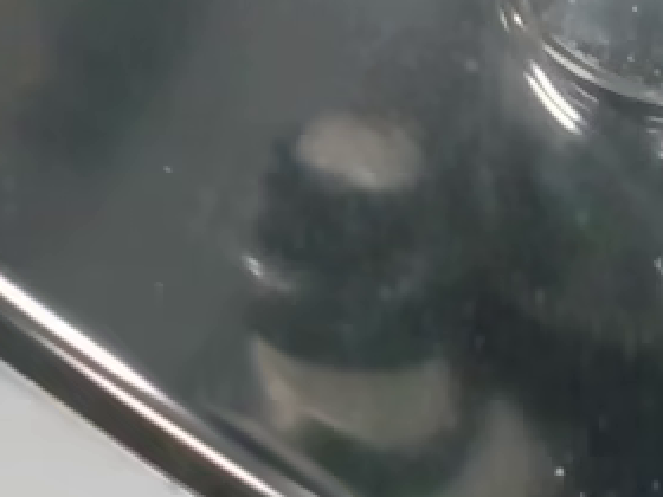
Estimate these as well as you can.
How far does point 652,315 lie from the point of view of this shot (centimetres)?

15.6 cm

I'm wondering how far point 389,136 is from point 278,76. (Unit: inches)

0.6 in

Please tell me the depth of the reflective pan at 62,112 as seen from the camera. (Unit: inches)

6.7 in

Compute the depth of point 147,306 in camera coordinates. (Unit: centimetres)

16.1 cm

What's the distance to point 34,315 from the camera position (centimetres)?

16.0 cm

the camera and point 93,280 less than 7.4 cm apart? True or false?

false

